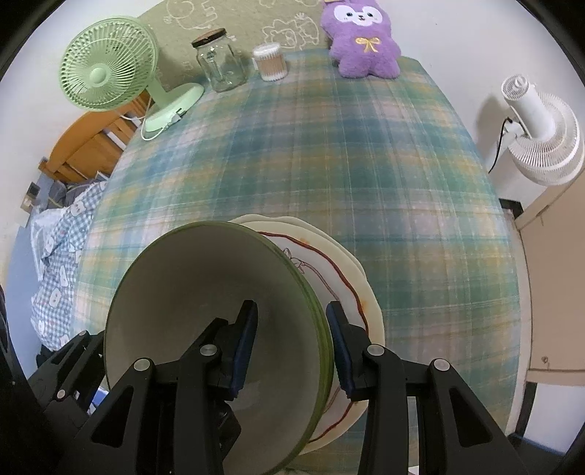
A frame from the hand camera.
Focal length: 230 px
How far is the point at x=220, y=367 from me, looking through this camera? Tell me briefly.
In camera coordinates, the point at x=220, y=367 has a depth of 7.0 centimeters.
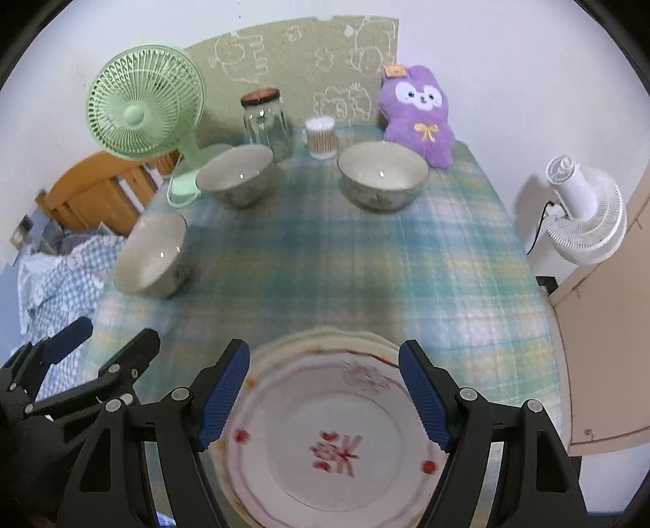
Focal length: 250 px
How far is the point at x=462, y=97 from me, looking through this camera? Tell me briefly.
In camera coordinates, the point at x=462, y=97 has a depth of 38.0 centimeters.
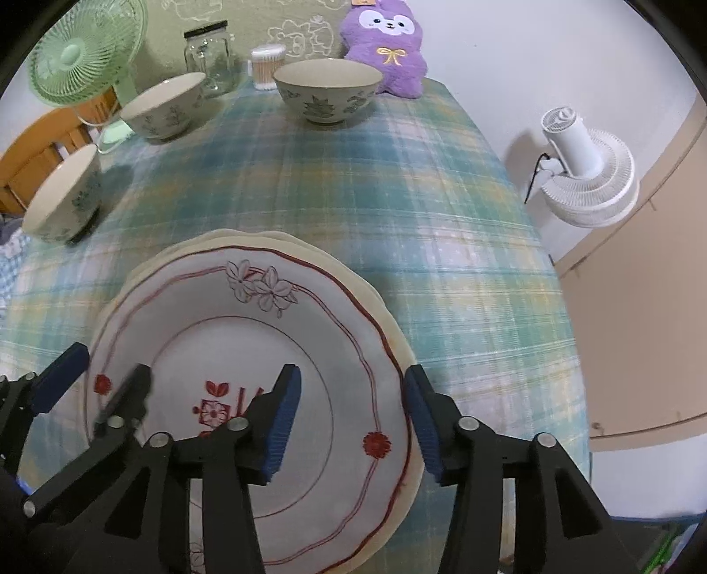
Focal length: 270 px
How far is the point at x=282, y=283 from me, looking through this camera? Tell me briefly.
In camera coordinates, the point at x=282, y=283 has a depth of 13.3 centimeters.
